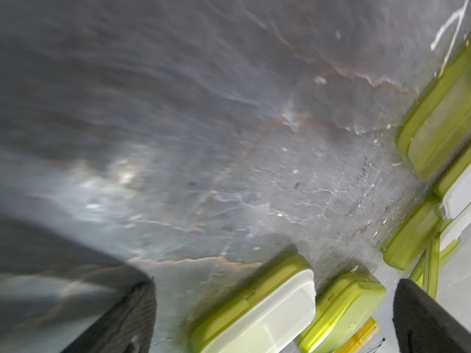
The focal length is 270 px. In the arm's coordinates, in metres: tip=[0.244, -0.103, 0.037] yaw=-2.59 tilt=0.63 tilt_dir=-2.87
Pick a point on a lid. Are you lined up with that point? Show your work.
Lid: pixel (467, 176)
Spot straight below the gripper: (239, 245)
Offset right in the image ≈ 0.205 m
Offset up in the image ≈ -0.056 m (as if seen from straight overhead; perspective puts the point's pixel above the landing spot)
Image right, in the arm's axes = (cos(yaw), sin(yaw)) = (cos(-2.59), sin(-2.59)) = (-0.852, -0.524)
Image up, in the arm's axes = (-sin(yaw), cos(yaw)) = (0.524, -0.852)
Move = offset right × image right + offset up × image up = 0.205 × (-0.852, -0.524) + (-0.056) × (0.524, -0.852) = (-0.204, -0.060) m
Goal = tip + move = (0.244, -0.103) + (-0.204, -0.060) = (0.040, -0.163) m
Length of the move = √((-0.204)² + (-0.060)²) = 0.213 m
Lined up (within 0.02 m)? 0.213 ≥ 0.02, so no
